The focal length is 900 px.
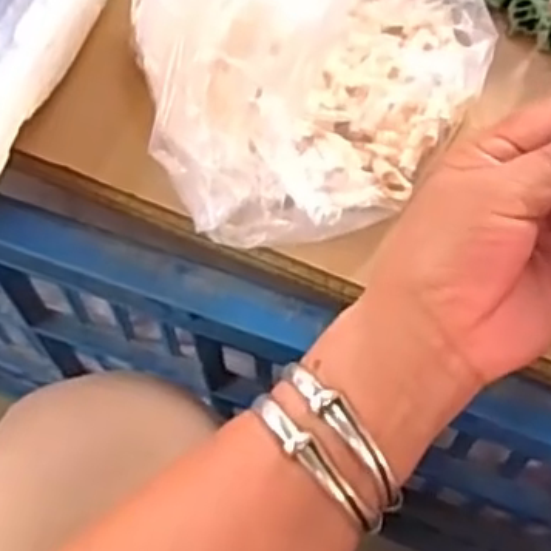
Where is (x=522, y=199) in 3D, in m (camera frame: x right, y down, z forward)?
(0.085, -0.026, 0.302)

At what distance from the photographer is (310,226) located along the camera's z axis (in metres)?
0.339

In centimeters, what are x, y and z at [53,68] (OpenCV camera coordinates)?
(-9.5, -8.9, 38.6)

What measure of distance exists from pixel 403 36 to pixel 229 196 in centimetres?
13.4

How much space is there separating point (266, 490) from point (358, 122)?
0.557 ft

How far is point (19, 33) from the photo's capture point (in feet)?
1.231

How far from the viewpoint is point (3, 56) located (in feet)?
1.219

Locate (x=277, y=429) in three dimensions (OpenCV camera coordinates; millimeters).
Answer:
(1, 51, 306)

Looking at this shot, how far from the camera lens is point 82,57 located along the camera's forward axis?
413mm

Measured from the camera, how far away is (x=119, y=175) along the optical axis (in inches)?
15.45

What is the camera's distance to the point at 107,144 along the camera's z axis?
400 millimetres

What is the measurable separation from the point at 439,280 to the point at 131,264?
159 millimetres

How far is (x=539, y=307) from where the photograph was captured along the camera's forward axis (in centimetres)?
32.0

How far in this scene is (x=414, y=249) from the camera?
31.3 cm

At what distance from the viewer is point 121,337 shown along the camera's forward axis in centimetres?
55.5

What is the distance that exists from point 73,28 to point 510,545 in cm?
51.2
